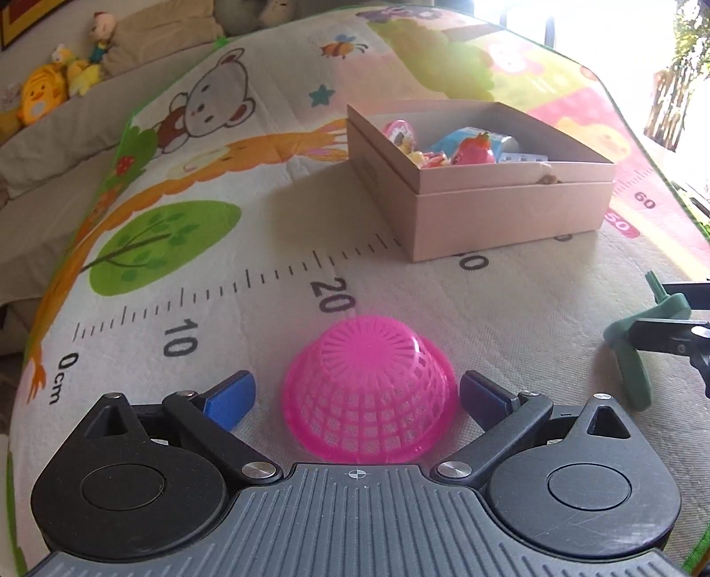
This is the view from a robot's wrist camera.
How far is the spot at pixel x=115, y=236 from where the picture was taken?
around 11.2 in
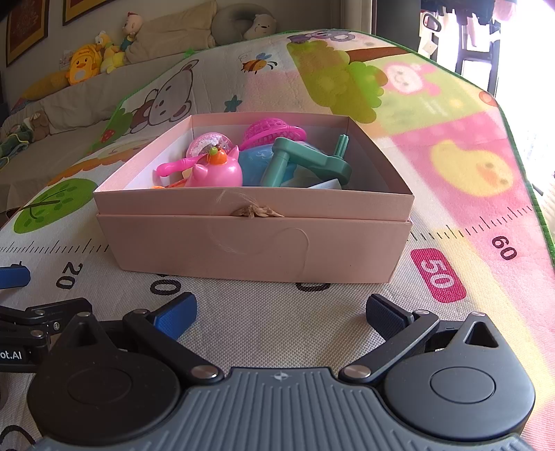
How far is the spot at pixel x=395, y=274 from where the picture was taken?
around 6.9 in
